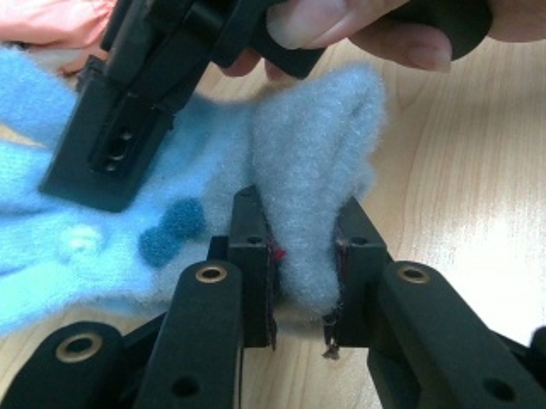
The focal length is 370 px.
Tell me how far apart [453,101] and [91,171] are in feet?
0.55

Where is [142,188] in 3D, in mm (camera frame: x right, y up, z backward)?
(-41, 5, -114)

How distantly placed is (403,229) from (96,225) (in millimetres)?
116

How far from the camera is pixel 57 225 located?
104 millimetres

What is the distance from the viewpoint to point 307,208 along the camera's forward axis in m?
0.09

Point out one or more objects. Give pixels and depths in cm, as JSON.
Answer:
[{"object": "blue glove", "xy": [65, 246], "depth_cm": 10.1}]

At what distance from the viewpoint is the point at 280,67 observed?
0.326 ft

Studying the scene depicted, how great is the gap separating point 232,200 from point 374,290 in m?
0.04

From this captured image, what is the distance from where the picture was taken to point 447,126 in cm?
17.9

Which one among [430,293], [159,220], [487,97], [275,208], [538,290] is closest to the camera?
[430,293]

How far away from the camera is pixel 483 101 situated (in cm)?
18.4

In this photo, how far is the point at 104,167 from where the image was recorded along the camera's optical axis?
10.0 cm

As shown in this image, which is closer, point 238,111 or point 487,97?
point 238,111

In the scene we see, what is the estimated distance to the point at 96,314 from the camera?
5.66 inches

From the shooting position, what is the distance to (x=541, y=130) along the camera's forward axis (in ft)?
0.57

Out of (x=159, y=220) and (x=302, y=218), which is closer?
(x=302, y=218)

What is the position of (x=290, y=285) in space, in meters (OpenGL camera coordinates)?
(0.004, -0.018, -0.082)

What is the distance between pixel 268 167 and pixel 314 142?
1.4 centimetres
